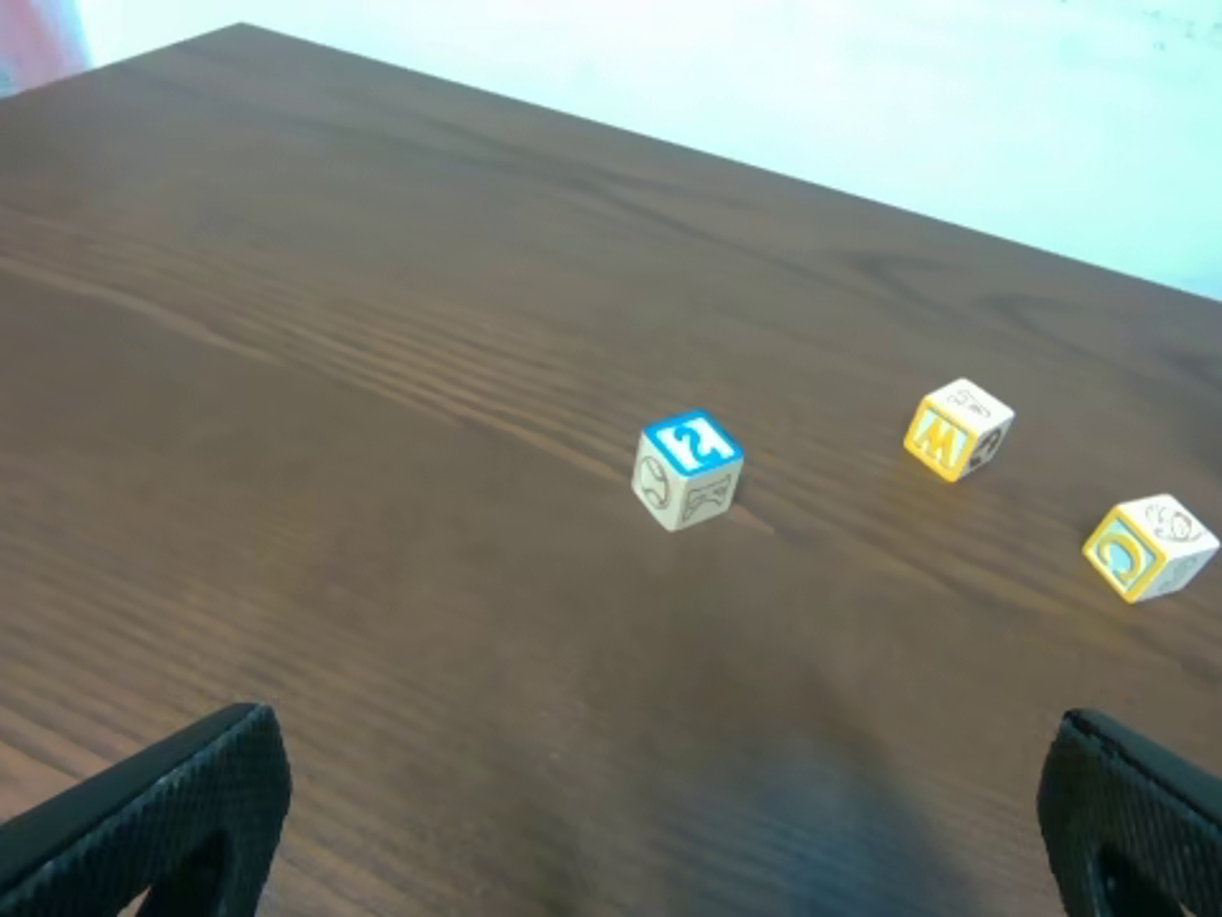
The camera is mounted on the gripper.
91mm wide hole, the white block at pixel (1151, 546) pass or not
Yes

